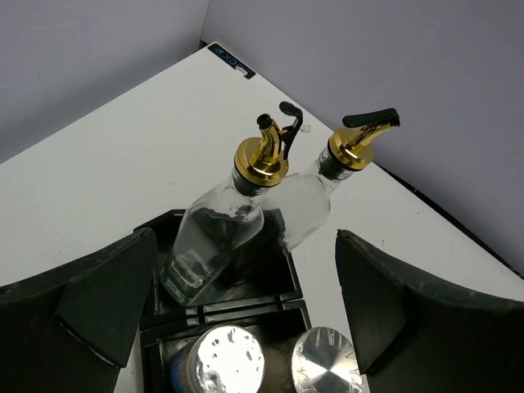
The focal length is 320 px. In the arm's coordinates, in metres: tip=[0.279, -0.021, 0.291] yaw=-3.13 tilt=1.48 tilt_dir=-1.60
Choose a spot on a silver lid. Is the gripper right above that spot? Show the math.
Silver lid: pixel (226, 358)
Where the gripper would land: (157, 331)
Error right in the picture ≈ 0.043 m
Error up in the picture ≈ -0.033 m
Picture right, in the arm's axes = (cos(yaw), sin(yaw)) = (cos(-3.13), sin(-3.13)) = (-1.000, -0.012)
Picture up, in the arm's axes = (-sin(yaw), cos(yaw)) = (0.012, -1.000)
Move = error right · picture right + error up · picture up = 0.043 · (-1.000, -0.012) + (-0.033) · (0.012, -1.000) = (-0.043, 0.032) m
Target = tip + move = (0.279, -0.021) + (-0.043, 0.032) = (0.236, 0.011) m
Length of the move = √((-0.043)² + 0.032²) = 0.054 m
Lined up (within 0.02 m)? 0.054 ≥ 0.02, so no
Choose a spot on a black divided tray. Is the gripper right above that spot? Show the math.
Black divided tray: pixel (273, 322)
Where the gripper would land: (157, 331)
Error right in the picture ≈ 0.129 m
Error up in the picture ≈ 0.020 m
Picture right, in the arm's axes = (cos(yaw), sin(yaw)) = (cos(-3.13), sin(-3.13)) = (-1.000, -0.012)
Picture up, in the arm's axes = (-sin(yaw), cos(yaw)) = (0.012, -1.000)
Move = error right · picture right + error up · picture up = 0.129 · (-1.000, -0.012) + 0.020 · (0.012, -1.000) = (-0.129, -0.022) m
Target = tip + move = (0.279, -0.021) + (-0.129, -0.022) = (0.150, -0.043) m
Length of the move = √((-0.129)² + (-0.022)²) = 0.131 m
Lined up (within 0.02 m)? 0.131 ≥ 0.02, so no
